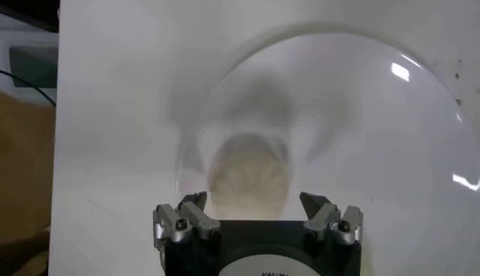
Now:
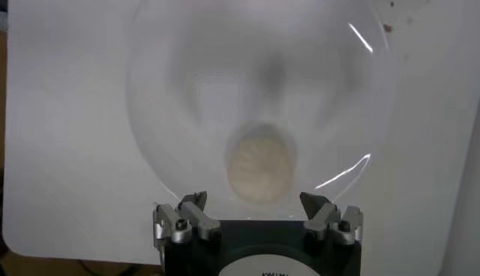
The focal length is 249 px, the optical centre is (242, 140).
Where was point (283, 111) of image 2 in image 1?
[352, 198]
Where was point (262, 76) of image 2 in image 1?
[325, 162]
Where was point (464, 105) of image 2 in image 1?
out of view
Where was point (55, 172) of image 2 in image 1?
out of view
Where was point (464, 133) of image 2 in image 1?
out of view
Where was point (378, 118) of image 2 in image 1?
[462, 194]
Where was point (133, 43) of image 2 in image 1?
[180, 142]
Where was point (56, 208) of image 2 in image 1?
out of view
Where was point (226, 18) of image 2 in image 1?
[280, 105]
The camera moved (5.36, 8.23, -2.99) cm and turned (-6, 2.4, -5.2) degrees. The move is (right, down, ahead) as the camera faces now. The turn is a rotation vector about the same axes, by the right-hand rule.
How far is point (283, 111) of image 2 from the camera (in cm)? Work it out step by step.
Match in image 1: (352, 198)
Lens distortion: small
Without the rotation = (352, 198) rotated by (6, -2.4, 5.2) degrees = (333, 179)
Disparity in y = 179 - 111 = 68 px
Pixels from centre = 179 - 140 = 39 px
Depth = (focal length × move down - pixels from centre × move ahead) / disparity = (249 × 8.23 - 39 × (-2.99)) / 68 = (2049.27 - (-116.61)) / 68 = 2165.88 / 68 = 31.9 cm
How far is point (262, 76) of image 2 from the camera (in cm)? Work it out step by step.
Match in image 1: (325, 162)
Lens distortion: small
Without the rotation = (325, 162) rotated by (6, -2.4, 5.2) degrees = (312, 143)
Disparity in y = 143 - 76 = 67 px
Pixels from centre = 143 - 140 = 3 px
Depth = (focal length × move down - pixels from centre × move ahead) / disparity = (249 × 8.23 - 3 × (-2.99)) / 67 = (2049.27 - (-8.97)) / 67 = 2058.24 / 67 = 30.7 cm
